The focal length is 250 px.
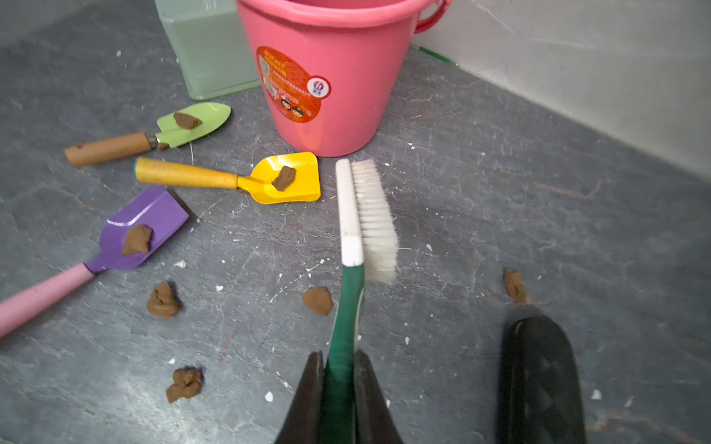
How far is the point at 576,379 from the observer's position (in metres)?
0.232

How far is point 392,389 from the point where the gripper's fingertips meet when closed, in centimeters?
18.5

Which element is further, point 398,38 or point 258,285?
point 258,285

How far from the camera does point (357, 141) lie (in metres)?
0.336

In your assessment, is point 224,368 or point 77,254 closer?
point 224,368

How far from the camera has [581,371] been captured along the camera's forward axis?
0.264m

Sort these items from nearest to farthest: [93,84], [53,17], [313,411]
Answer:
[313,411]
[93,84]
[53,17]

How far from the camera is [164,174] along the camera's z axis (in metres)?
0.275

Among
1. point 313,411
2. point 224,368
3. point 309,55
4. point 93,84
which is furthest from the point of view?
point 93,84

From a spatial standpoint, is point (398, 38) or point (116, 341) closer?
point (398, 38)

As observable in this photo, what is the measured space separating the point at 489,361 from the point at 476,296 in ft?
0.205

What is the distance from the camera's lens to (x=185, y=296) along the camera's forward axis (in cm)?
26.2

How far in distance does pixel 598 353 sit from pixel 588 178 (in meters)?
0.242

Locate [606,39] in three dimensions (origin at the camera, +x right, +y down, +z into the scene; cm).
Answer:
(38.6, -24.9, 36.4)

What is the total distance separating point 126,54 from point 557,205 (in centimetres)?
70.3

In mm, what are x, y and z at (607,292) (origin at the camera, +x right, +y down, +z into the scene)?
(325, 80, 304)

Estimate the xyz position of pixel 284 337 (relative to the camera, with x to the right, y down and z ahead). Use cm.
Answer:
(-5.9, 10.9, 25.3)

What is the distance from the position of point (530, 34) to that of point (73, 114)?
2.305 feet

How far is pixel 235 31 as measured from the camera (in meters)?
0.326

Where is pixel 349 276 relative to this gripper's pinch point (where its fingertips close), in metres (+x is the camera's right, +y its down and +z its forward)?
(0.002, -0.030, 0.007)

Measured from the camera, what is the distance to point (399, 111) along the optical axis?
404 mm

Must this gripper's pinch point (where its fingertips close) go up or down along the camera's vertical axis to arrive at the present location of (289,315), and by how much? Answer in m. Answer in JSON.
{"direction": "down", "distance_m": 0.041}

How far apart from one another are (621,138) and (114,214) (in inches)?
30.13

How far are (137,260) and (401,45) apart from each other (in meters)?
0.334

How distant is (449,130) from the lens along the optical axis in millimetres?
397

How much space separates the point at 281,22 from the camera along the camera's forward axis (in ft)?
0.642

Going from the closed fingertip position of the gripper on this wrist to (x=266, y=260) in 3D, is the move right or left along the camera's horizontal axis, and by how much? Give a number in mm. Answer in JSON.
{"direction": "left", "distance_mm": 88}
